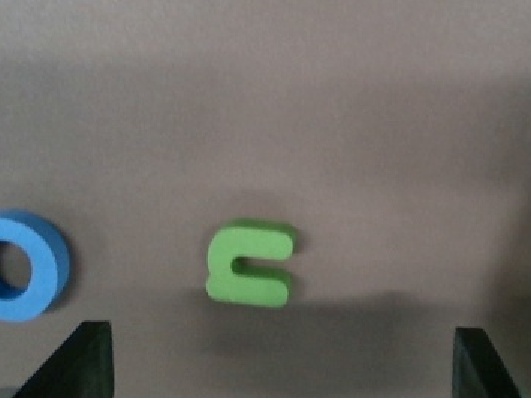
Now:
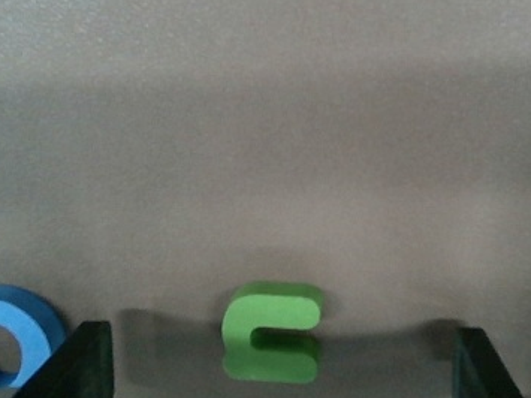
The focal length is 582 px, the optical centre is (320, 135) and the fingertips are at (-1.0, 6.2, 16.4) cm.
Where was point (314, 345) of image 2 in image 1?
[286, 275]
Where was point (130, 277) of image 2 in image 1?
[130, 209]
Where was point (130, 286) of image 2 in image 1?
[130, 217]
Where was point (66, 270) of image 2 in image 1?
[74, 199]
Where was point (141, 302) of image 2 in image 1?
[138, 231]
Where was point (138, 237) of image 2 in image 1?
[139, 176]
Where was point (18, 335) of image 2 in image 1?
[29, 253]
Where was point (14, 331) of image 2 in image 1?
[26, 249]
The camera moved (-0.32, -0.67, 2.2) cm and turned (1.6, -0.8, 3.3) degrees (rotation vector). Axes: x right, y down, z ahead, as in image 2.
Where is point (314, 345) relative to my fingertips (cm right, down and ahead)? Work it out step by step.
In image 1: (286, 275)
Lens distortion: small
With the camera's turn undone = (286, 275) rotated by (-1.6, 0.8, -3.3) degrees = (303, 294)
Disparity in y = 294 - 345 = -51 px
Pixels from centre = 294 - 135 = 159 px
Depth = (focal length * move down - pixels from centre * move ahead) / disparity = (582 * (-0.67) - 159 * 2.2) / (-51) = (-389.94 - 349.8) / (-51) = -739.74 / (-51) = 14.5 cm
Right of the camera = (x - centre x) * depth / focal length = (314 - 320) * 14.5 / 582 = -0.1 cm
Down from the camera = (y - centre y) * depth / focal length = (345 - 135) * 14.5 / 582 = 5.2 cm
Offset = (right, down, depth) - fingertips = (-0.1, 5.2, 14.5) - (-1.0, 6.2, 16.4) = (0.9, -1.0, -1.9) cm
Between the fingers? maybe
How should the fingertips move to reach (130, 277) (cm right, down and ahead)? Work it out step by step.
In image 1: (130, 209)
Lens distortion: small
With the camera's turn undone = (130, 209) rotated by (-1.6, 0.8, -3.3) degrees = (143, 236)
Disparity in y = 236 - 277 = -41 px
Pixels from centre = 236 - 135 = 101 px
Depth = (focal length * move down - pixels from centre * move ahead) / disparity = (582 * (-0.67) - 101 * 2.2) / (-41) = (-389.94 - 222.2) / (-41) = -612.14 / (-41) = 14.9 cm
Right of the camera = (x - centre x) * depth / focal length = (130 - 320) * 14.9 / 582 = -4.9 cm
Down from the camera = (y - centre y) * depth / focal length = (277 - 135) * 14.9 / 582 = 3.6 cm
Offset = (right, down, depth) - fingertips = (-4.9, 3.6, 14.9) - (-1.0, 6.2, 16.4) = (-3.9, -2.6, -1.5) cm
Between the fingers? no
